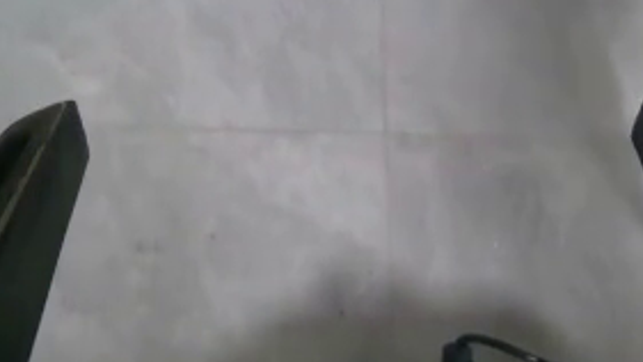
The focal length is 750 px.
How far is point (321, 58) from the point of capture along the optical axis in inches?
33.07

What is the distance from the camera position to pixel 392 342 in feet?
2.54

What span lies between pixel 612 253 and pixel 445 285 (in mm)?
192

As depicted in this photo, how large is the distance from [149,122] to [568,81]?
1.573 ft

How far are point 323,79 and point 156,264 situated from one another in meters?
0.27

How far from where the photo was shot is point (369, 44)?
2.791 feet

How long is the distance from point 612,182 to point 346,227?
0.31 m

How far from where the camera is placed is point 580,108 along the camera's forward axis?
862 mm

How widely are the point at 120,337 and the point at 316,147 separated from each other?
28.3cm

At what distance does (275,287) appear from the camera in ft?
2.54

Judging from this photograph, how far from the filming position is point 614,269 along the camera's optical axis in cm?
81.8

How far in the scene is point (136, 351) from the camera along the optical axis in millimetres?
744

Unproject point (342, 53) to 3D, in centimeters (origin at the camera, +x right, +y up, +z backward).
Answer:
(2.3, 14.4, -84.4)

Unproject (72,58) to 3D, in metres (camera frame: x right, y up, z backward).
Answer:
(-0.271, 0.133, -0.804)

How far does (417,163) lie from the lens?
0.82 meters

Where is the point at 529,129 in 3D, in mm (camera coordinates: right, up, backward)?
(236, 58, -848)

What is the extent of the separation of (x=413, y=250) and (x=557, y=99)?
25.0 cm

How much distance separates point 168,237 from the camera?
30.38 inches
